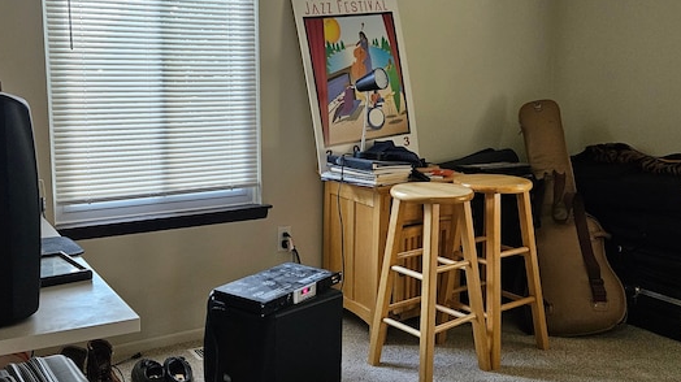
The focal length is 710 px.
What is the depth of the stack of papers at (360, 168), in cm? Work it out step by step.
Endpoints: (325, 166), (409, 179)
True size ≈ 37.0 cm
Size in the image = sqrt((409 - 325)^2 + (179 - 166)^2) = 85 px
Distance from the camera = focal length * true size / size in the image = 710 * 37.0 / 85 = 309.1 cm
